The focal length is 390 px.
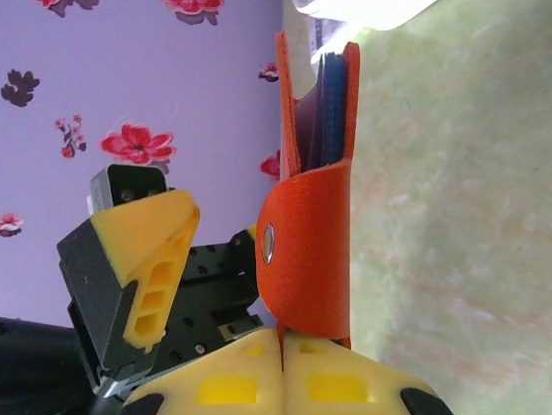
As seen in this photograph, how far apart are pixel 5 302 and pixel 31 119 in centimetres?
29.0

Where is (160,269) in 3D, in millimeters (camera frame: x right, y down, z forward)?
(-44, 24, 149)

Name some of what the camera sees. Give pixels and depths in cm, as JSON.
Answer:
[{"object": "wallet", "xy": [317, 207], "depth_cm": 8.1}]

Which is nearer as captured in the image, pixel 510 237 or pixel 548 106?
pixel 548 106

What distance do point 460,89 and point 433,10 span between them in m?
0.079

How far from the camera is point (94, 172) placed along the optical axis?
62.9 cm

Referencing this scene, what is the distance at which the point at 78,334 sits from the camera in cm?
16.8

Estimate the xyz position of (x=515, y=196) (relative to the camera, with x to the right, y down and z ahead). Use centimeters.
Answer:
(15.8, -0.7, 25.2)

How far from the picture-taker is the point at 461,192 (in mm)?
294

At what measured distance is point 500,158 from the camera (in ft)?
0.860

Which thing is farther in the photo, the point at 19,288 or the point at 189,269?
the point at 19,288

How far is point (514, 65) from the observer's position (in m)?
0.251

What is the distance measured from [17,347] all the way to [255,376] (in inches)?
7.85

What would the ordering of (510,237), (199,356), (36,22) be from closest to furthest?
(199,356) → (510,237) → (36,22)

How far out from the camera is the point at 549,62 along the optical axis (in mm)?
230

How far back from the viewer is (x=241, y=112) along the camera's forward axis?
70.6cm

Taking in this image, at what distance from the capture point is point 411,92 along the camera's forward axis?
1.131ft

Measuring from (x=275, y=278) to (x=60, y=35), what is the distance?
0.679 meters
